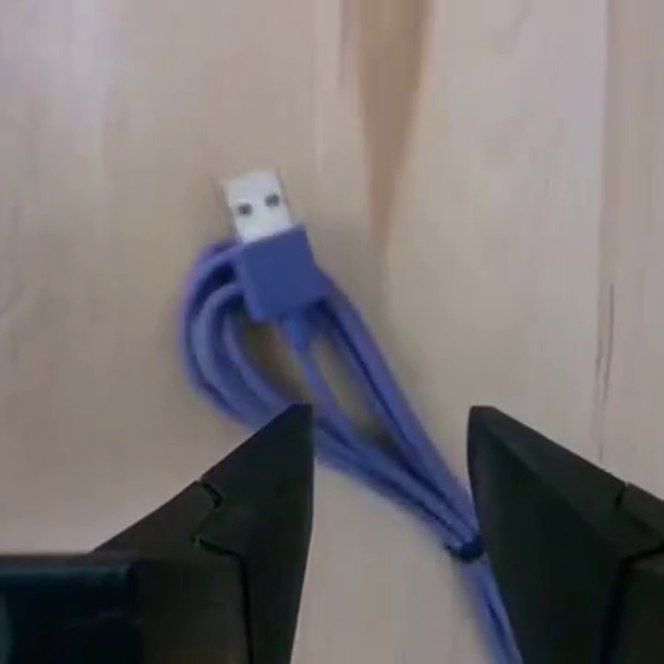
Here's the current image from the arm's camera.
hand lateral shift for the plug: Left by 2.4 cm.
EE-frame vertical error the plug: Up by 3.5 cm.
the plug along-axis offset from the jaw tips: 2.0 cm.
